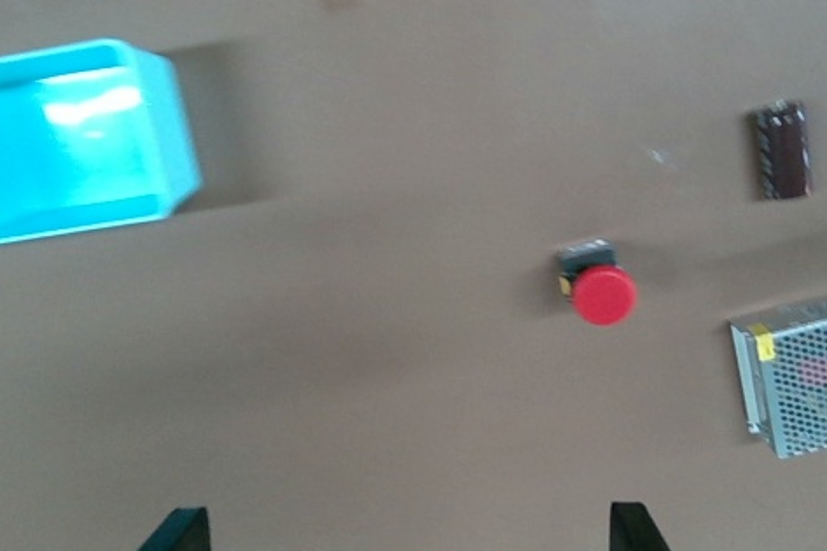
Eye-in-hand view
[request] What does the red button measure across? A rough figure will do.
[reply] That'd be about 4 cm.
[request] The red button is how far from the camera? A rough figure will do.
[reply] Looks like 43 cm.
